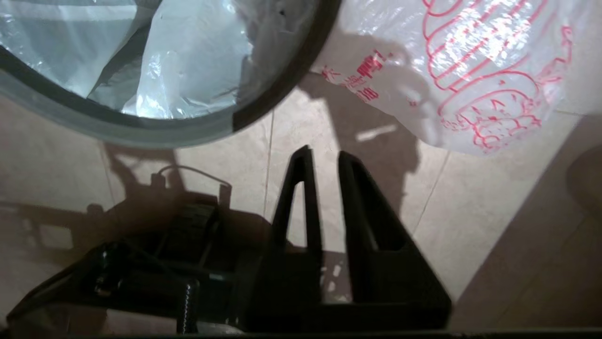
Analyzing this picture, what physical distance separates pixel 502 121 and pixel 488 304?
0.557m

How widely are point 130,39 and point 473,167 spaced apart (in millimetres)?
541

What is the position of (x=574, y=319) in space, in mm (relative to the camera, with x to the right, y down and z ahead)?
(650, 351, 706)

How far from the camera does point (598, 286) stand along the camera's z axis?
0.647 meters

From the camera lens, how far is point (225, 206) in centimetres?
62.0

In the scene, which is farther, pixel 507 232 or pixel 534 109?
pixel 507 232

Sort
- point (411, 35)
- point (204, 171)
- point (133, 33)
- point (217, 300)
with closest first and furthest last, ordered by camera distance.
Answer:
point (133, 33), point (411, 35), point (217, 300), point (204, 171)

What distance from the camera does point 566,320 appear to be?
0.710 m

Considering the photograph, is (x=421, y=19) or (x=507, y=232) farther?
(x=507, y=232)

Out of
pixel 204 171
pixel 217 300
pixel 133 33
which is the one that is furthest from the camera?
pixel 204 171

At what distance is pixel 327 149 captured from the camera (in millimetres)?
543

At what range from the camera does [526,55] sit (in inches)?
11.15

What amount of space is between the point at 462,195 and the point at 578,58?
265 millimetres

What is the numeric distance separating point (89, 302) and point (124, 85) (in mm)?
296

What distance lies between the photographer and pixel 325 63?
35.8cm

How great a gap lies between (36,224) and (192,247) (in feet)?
1.512

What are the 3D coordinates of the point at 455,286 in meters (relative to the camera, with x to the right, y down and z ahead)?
(0.353, 0.265, 0.686)

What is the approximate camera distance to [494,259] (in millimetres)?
632

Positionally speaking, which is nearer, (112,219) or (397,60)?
(397,60)

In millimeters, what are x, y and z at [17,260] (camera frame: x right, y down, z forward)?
(-715, 227, 760)

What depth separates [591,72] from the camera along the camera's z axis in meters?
0.438

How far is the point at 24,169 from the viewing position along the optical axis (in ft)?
1.993

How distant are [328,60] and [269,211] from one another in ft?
1.159
